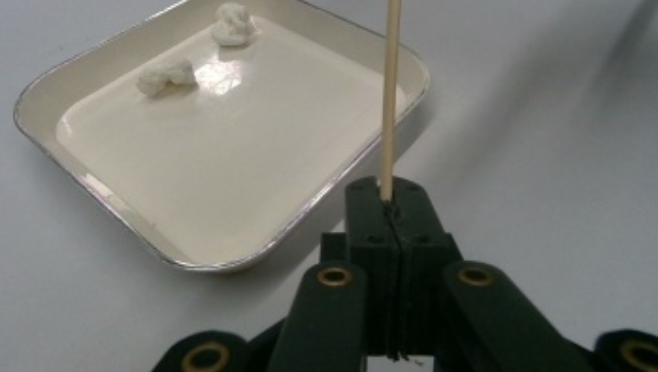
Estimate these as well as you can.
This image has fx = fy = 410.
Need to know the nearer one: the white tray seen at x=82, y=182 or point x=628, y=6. white tray seen at x=82, y=182
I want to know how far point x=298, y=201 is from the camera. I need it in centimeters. 17.1
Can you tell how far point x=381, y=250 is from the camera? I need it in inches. 3.0
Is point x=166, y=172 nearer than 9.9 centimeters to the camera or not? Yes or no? No.
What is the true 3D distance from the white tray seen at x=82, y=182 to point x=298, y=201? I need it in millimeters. 84
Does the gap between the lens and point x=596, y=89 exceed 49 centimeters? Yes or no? No.
